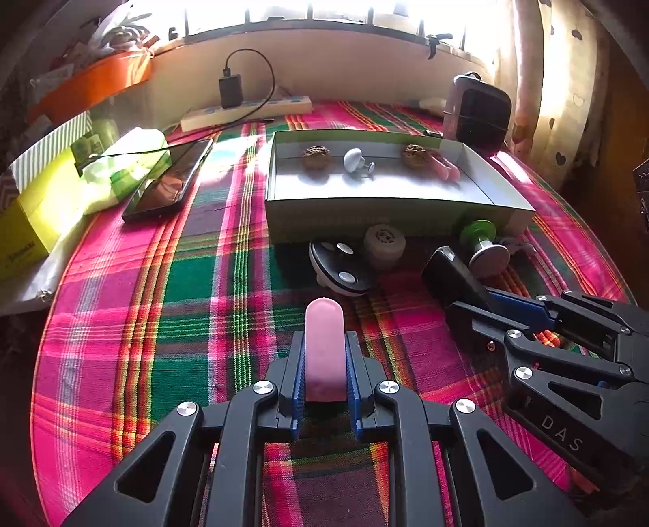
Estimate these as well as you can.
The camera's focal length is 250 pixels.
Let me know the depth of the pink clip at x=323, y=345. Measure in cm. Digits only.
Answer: 10.4
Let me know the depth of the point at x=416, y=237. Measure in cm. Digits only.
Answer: 18.3
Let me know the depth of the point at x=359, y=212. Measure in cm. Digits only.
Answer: 15.5
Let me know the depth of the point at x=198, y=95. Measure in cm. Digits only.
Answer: 40.1
